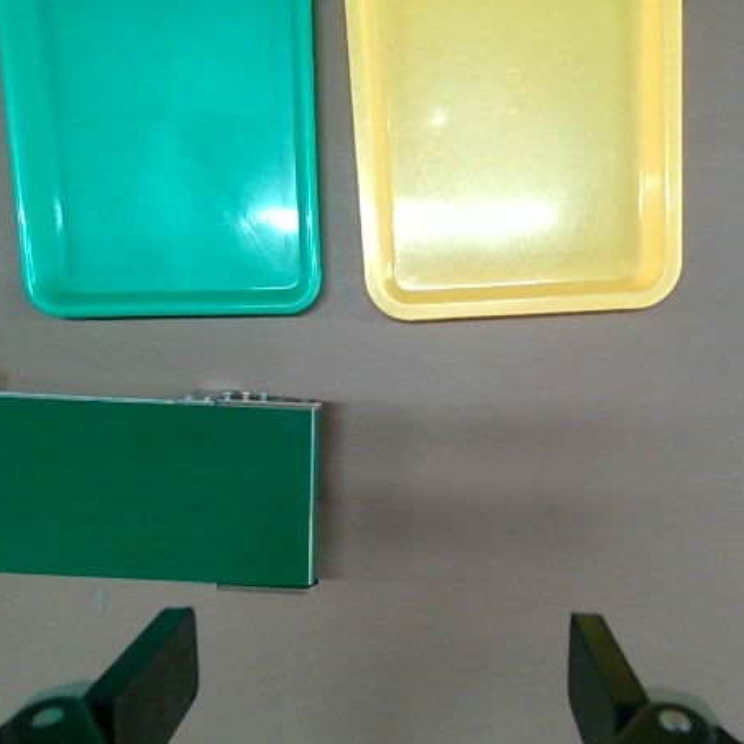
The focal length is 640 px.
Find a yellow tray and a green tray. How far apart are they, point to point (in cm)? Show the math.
Yellow tray: pixel (519, 122), depth ~ 53.5 cm
Green tray: pixel (161, 114), depth ~ 53.6 cm
Offset across the image ~ 30.4 cm
Depth offset = 53.6 - 53.5 = 0.1 cm
Total distance = sqrt(offset across the image**2 + depth offset**2) = sqrt(30.4**2 + 0.1**2) = 30.4 cm
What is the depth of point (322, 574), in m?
0.593
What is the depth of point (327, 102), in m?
0.534
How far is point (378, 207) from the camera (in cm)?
53.6
